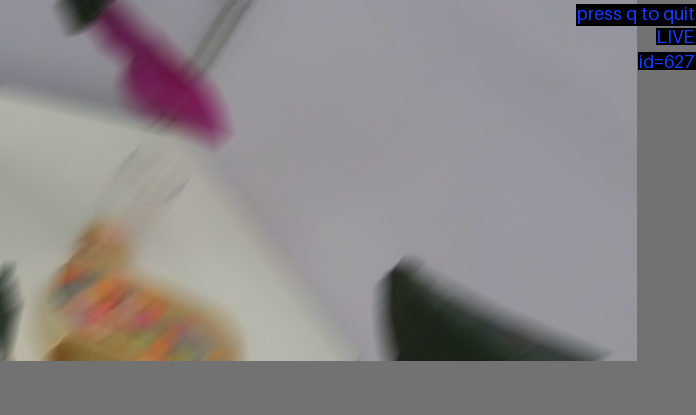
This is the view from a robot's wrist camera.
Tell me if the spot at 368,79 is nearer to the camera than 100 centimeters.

yep

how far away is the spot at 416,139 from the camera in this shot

roughly 79.5 centimeters

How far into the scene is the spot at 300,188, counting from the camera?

roughly 88.7 centimeters

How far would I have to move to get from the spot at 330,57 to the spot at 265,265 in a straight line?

roughly 29.8 centimeters

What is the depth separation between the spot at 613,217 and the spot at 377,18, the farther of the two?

roughly 18.3 centimeters

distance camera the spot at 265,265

roughly 85.6 centimeters

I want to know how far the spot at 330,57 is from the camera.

roughly 88.4 centimeters

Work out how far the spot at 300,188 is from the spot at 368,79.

roughly 17.3 centimeters

